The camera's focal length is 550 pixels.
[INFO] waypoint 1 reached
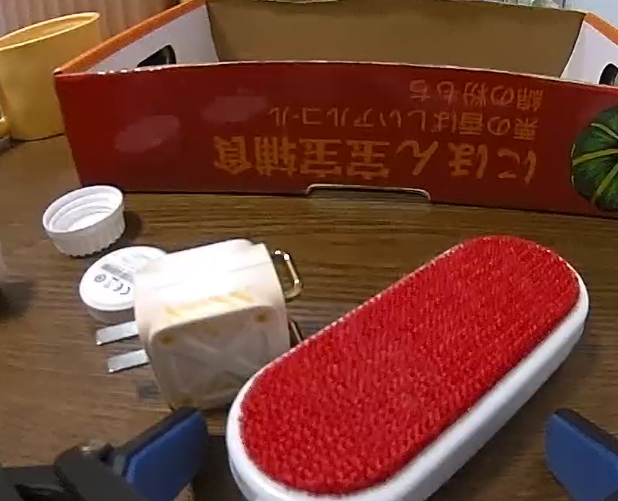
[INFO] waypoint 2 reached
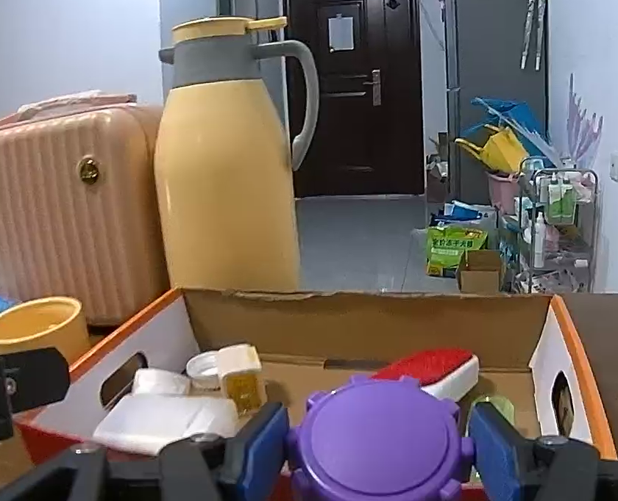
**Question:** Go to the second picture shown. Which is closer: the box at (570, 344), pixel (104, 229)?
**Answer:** The box at (570, 344).

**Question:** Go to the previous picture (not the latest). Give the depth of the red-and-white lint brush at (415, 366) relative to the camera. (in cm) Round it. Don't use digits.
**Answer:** Fourteen centimetres.

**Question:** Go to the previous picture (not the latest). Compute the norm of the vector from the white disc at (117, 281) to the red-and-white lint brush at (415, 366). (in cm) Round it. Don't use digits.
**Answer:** Thirteen centimetres.

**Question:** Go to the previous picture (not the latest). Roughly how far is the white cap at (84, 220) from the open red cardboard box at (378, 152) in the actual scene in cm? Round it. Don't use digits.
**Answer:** Fourteen centimetres.

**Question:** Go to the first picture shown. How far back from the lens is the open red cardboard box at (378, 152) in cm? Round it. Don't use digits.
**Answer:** Twenty-five centimetres.

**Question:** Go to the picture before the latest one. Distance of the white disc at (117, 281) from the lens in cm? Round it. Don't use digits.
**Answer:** Twenty-one centimetres.

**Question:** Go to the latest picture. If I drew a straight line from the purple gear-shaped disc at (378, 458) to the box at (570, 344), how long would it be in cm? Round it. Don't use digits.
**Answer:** Twenty-five centimetres.

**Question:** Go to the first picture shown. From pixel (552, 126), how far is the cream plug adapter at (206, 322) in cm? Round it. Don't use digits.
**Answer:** Seventeen centimetres.

